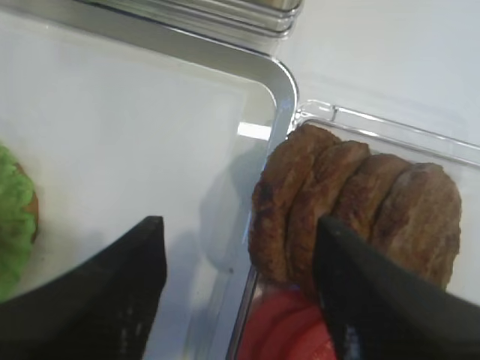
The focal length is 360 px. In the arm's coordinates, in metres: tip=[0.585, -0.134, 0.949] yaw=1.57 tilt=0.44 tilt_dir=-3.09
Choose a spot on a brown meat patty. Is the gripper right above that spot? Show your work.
Brown meat patty: at (364, 191)
Spot straight below the gripper: (243, 218)
Gap right in the picture ~ 0.060 m
Gap up in the picture ~ 0.018 m
Picture right, in the arm's axes = (cos(yaw), sin(yaw)) = (cos(1.57), sin(1.57)) = (0.001, 1.000)
Picture up, in the arm's axes = (-sin(yaw), cos(yaw)) = (-1.000, 0.001)
Move = gap right * picture right + gap up * picture up = 0.060 * (0.001, 1.000) + 0.018 * (-1.000, 0.001) = (-0.018, 0.060) m
Target = tip + move = (0.585, -0.134) + (-0.018, 0.060) = (0.567, -0.074) m
Length of the move = sqrt((-0.018)**2 + 0.060**2) = 0.063 m
Lined up (within 0.02 m)? 0.063 >= 0.02, so no
